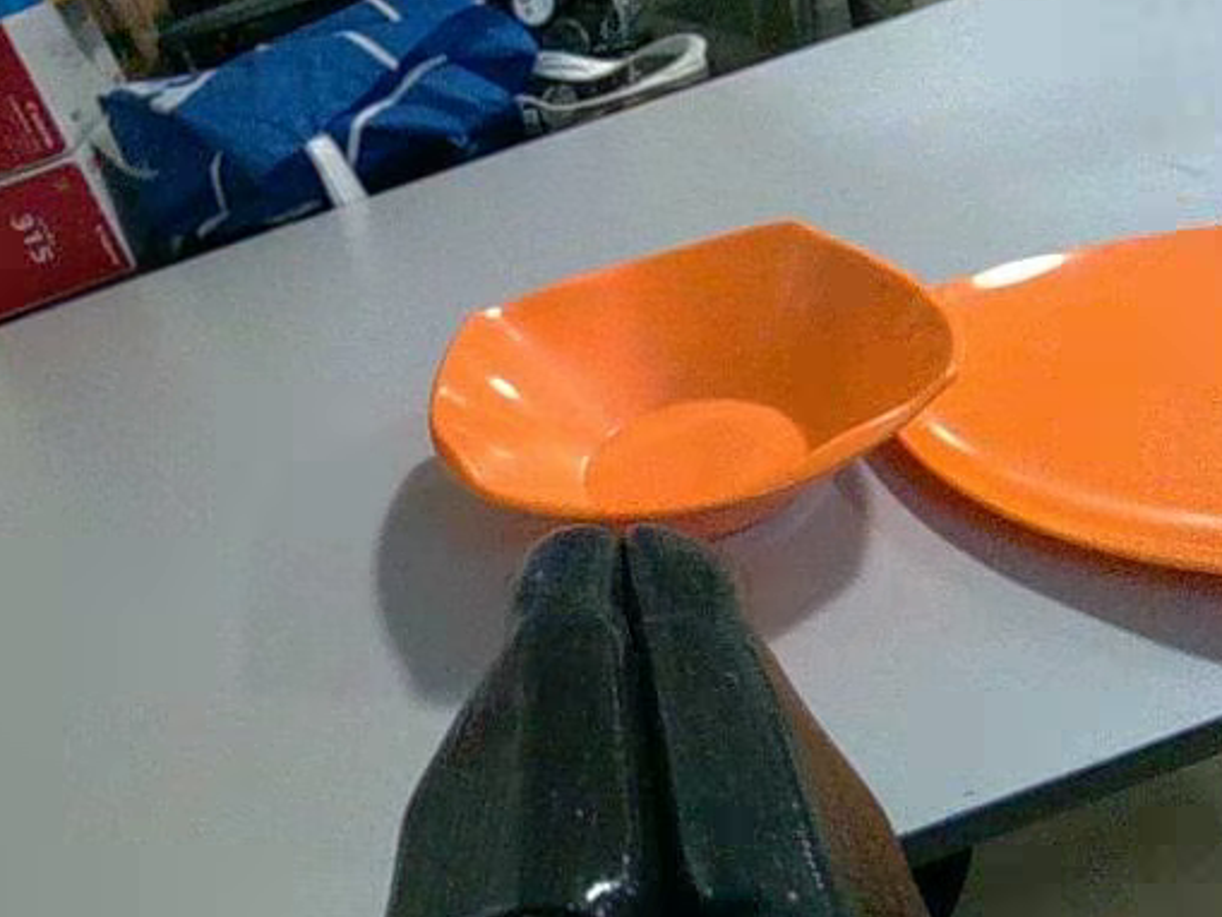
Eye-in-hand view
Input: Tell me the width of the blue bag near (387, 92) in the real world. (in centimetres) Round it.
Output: 15 centimeters
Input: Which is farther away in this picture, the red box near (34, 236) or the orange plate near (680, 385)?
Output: The red box
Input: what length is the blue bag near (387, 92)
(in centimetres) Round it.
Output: 40 centimeters
